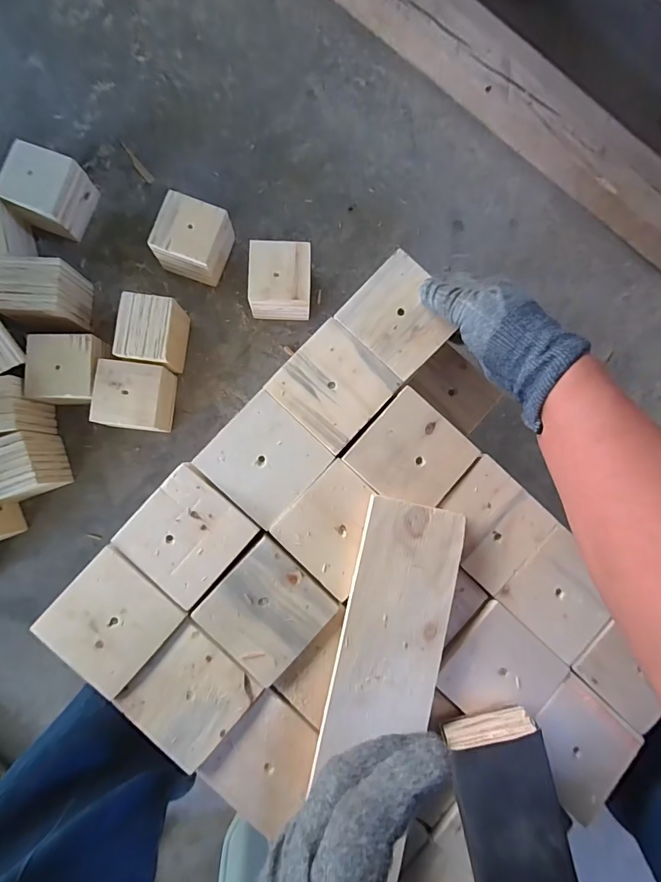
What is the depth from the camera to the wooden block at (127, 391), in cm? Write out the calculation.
Edges: (92, 391), (175, 402)
True size parallel to the image plane ≈ 12.6 cm
Apparent size = √((175 − 92)² + (402 − 391)²) = 84 px
Focal length ≈ 410 px
Depth = focal length × true size / apparent size = 410 × 12.6 / 84 = 61.5 cm
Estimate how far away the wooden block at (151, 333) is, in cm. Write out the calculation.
Edges: (115, 327), (188, 339)
True size parallel to the image plane ≈ 11.3 cm
Apparent size = √((188 − 115)² + (339 − 327)²) = 74 px
Depth = focal length × true size / apparent size = 410 × 11.3 / 74 = 62.6 cm
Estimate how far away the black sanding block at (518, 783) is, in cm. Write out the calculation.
Edges: (492, 711), (529, 881)
True size parallel to the image plane ≈ 14.2 cm
Apparent size = √((529 − 492)² + (881 − 711)²) = 174 px
Depth = focal length × true size / apparent size = 410 × 14.2 / 174 = 33.5 cm
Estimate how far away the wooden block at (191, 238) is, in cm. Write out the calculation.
Edges: (154, 222), (231, 252)
True size parallel to the image plane ≈ 12.9 cm
Apparent size = √((231 − 154)² + (252 − 222)²) = 83 px
Depth = focal length × true size / apparent size = 410 × 12.9 / 83 = 63.7 cm
